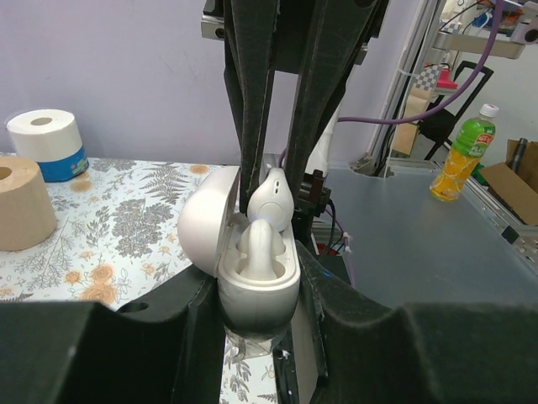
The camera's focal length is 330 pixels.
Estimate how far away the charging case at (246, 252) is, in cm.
10.1
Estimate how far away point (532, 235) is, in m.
0.667
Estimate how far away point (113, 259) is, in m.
0.505
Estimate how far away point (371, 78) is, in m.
0.725
